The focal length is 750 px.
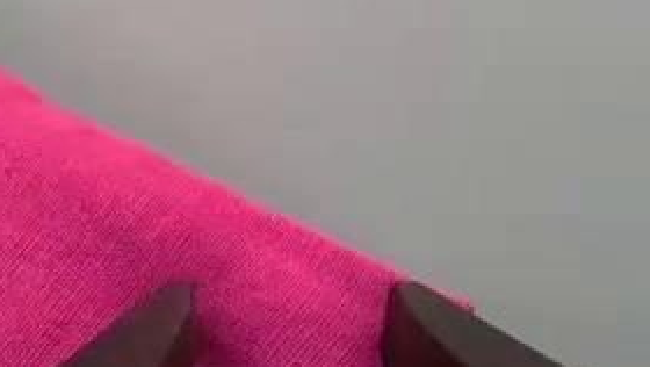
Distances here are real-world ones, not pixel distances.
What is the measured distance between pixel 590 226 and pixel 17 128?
0.313 feet

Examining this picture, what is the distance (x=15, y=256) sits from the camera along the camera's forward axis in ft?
0.378

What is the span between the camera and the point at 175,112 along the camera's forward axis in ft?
0.442

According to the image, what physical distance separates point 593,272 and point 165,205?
0.217 feet

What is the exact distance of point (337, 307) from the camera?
0.372 feet

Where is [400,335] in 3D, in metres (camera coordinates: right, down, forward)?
(0.009, 0.019, 0.097)

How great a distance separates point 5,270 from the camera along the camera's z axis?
114 mm

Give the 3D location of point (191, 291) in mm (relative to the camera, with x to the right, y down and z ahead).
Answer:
(-18, 14, 98)

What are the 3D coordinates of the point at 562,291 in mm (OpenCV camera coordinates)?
(35, 16, 120)

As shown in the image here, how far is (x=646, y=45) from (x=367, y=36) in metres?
0.046

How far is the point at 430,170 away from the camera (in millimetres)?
128

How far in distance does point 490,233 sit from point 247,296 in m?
0.040

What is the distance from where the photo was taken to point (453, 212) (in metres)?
0.125

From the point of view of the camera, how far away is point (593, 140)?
12.8 cm

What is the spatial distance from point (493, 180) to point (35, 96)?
0.266 feet

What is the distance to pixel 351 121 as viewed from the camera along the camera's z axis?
0.132m

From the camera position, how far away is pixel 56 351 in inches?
4.31
